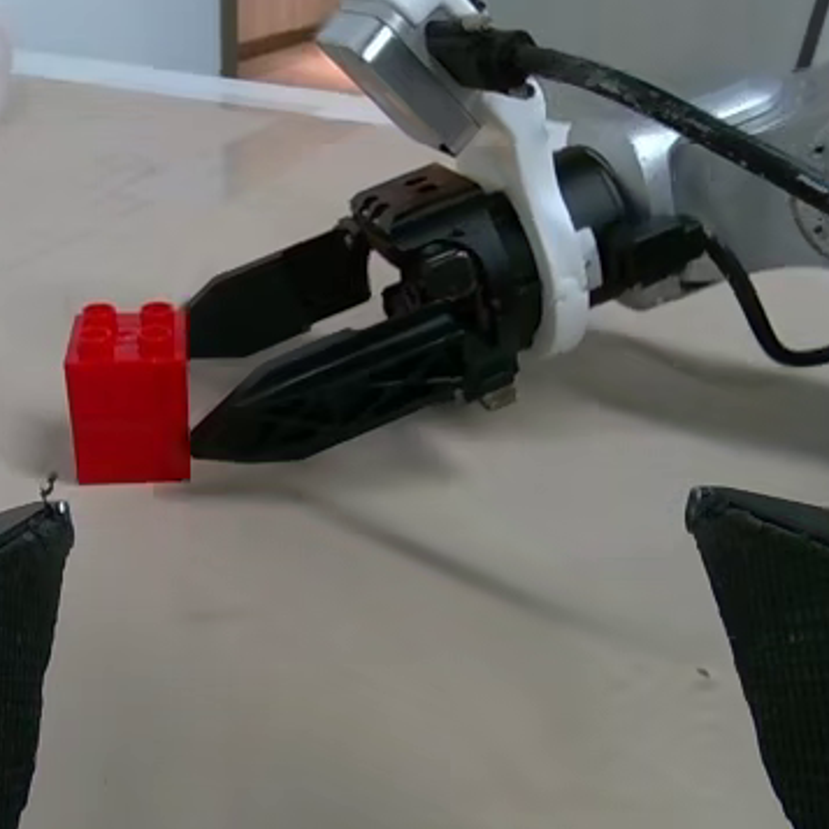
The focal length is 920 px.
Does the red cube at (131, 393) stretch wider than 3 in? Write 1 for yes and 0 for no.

0

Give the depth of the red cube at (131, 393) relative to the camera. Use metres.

0.240 m

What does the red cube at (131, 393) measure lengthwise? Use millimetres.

48 mm

